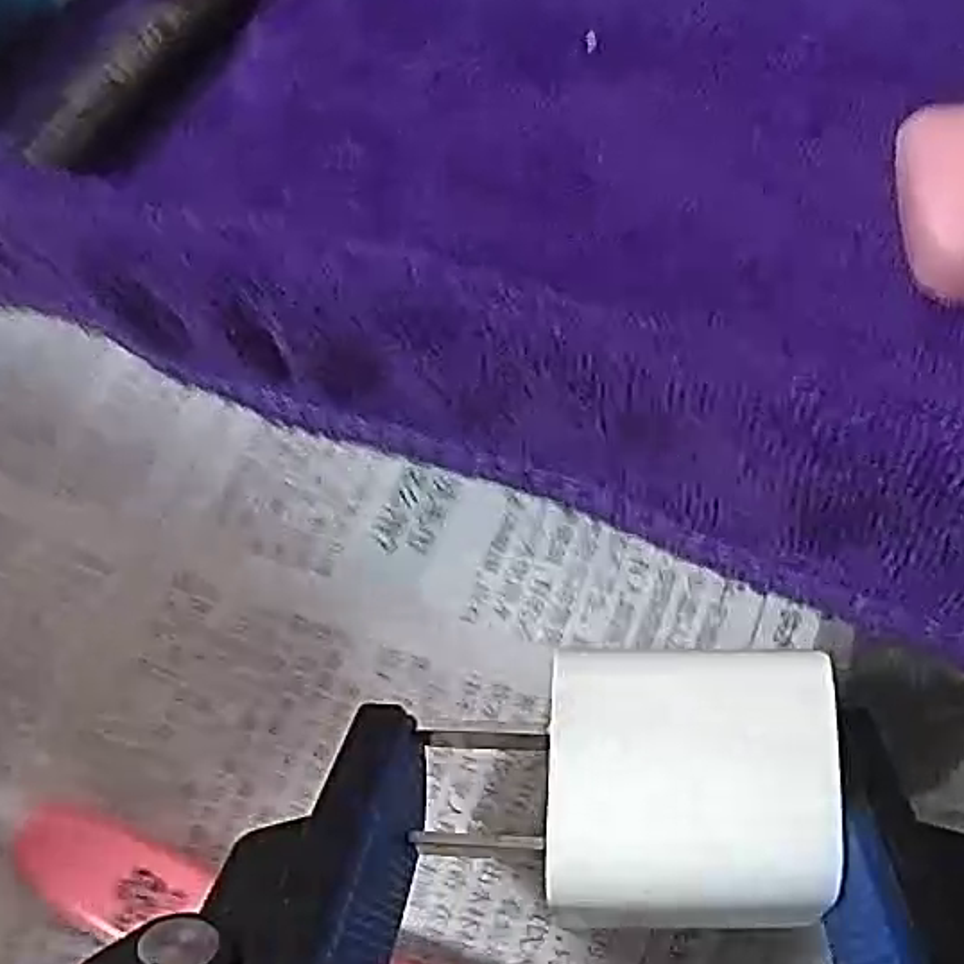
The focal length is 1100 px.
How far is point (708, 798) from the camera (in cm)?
9.5
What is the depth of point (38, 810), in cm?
12.8
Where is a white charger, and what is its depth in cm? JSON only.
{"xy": [696, 769], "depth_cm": 9.7}
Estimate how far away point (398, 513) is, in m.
0.157
